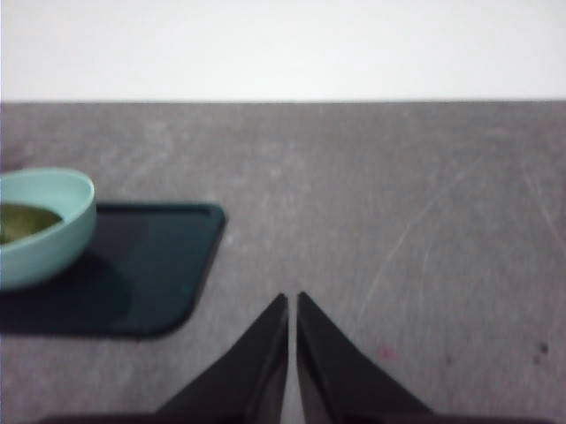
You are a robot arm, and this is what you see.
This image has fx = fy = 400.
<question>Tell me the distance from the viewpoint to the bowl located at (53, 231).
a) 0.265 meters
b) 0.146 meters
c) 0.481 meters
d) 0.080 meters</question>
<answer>a</answer>
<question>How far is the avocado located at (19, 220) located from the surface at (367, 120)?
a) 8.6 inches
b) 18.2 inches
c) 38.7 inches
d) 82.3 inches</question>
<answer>b</answer>
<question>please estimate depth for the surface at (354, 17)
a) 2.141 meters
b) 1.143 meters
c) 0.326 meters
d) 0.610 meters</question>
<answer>d</answer>
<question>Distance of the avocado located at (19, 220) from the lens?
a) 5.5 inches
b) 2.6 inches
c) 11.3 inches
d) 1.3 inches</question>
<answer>c</answer>
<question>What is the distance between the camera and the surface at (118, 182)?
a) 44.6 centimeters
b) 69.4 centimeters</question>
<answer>a</answer>
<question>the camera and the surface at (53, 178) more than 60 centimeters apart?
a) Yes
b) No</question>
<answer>b</answer>
